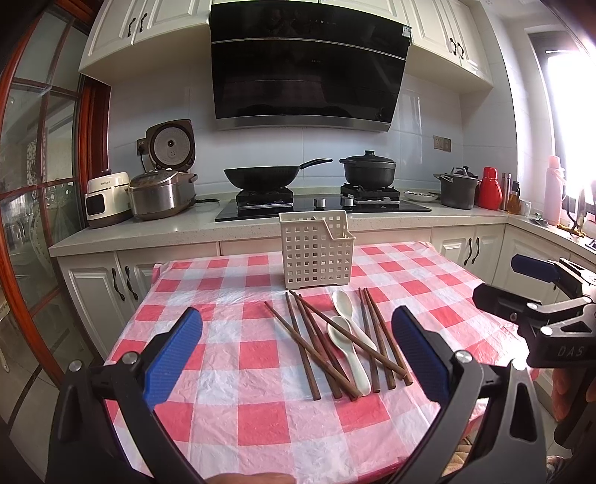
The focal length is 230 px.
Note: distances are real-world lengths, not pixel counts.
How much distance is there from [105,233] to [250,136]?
0.830 metres

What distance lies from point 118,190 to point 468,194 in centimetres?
157.5

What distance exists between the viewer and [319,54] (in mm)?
746

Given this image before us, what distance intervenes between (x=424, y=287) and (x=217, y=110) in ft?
3.472

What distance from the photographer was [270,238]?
0.656 m

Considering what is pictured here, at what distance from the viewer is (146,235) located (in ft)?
1.918

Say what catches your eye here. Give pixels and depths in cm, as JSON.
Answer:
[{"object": "rice cooker", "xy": [160, 194], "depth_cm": 74.6}, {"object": "counter", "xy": [168, 231], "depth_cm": 60.9}, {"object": "red-and-white checked tablecloth", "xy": [257, 376], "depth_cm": 26.3}, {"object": "cream perforated utensil basket", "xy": [316, 250], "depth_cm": 45.0}, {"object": "black pot", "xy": [369, 169], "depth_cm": 85.0}, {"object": "wok", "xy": [265, 177], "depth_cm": 78.9}]

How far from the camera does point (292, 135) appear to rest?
1107 mm

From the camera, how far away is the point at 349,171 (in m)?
0.916

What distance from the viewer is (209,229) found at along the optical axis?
0.609m

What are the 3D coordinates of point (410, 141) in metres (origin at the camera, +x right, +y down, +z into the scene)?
(0.707, -0.645, 1.209)

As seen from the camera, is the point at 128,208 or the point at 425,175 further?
the point at 425,175

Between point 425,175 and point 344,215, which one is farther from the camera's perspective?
point 425,175

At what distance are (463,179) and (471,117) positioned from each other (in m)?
0.816

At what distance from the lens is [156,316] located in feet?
1.226

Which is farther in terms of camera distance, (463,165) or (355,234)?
(463,165)

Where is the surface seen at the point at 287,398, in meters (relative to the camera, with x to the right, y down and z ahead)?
(-0.012, 0.183, 0.231)

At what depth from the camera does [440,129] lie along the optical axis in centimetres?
120.1
